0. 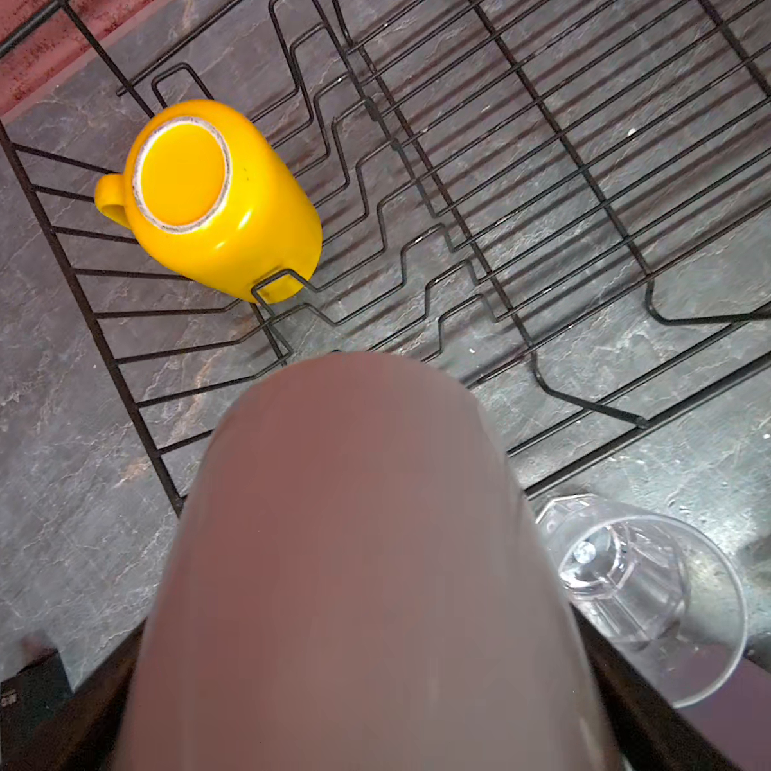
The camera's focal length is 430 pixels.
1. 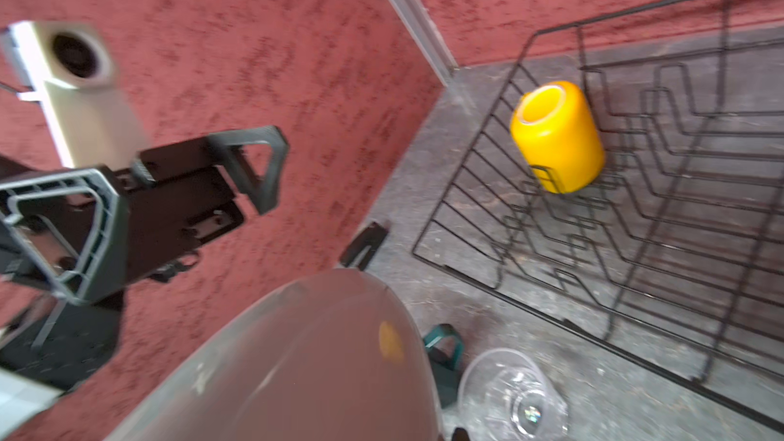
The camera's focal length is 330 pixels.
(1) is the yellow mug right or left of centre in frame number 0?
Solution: left
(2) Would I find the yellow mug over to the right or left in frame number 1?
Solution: right
